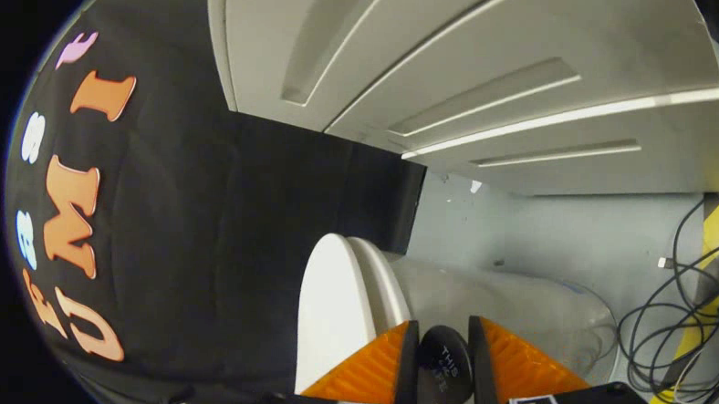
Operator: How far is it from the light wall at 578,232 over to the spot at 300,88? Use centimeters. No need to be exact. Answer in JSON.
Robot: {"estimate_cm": 45}
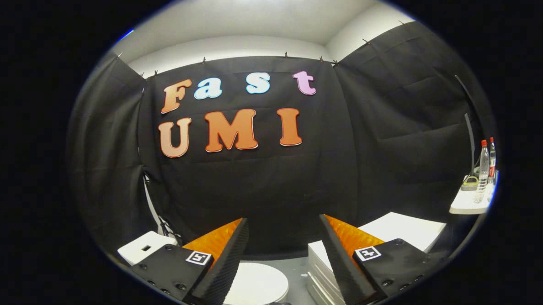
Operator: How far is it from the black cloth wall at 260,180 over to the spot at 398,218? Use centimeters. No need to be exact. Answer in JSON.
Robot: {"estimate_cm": 87}
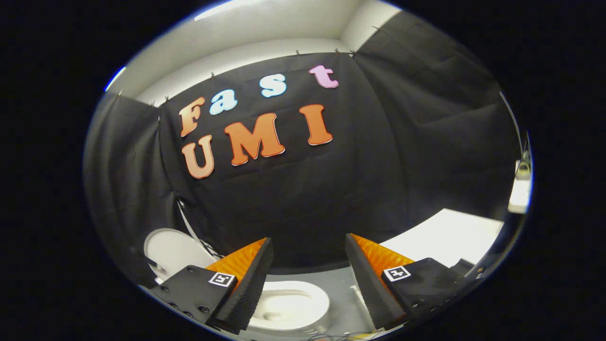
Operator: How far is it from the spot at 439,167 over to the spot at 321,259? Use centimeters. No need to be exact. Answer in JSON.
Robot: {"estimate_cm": 108}
